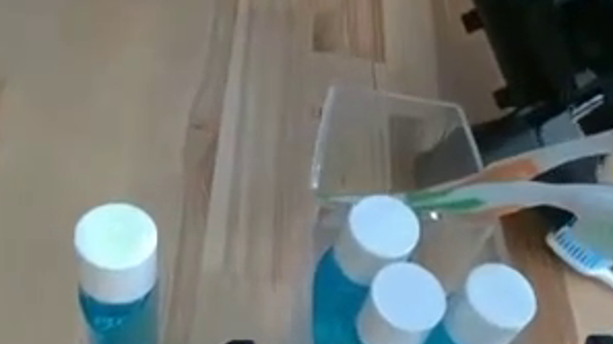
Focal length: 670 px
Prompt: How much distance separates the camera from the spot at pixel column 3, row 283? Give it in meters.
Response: 0.272 m.

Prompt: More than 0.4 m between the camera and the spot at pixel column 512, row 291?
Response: No.

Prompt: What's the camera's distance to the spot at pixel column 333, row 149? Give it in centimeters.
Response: 34.7 cm.

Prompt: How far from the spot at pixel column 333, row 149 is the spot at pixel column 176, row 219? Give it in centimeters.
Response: 9.0 cm.

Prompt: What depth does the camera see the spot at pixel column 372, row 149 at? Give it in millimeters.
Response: 351 mm.

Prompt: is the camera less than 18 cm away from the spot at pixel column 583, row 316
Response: No.

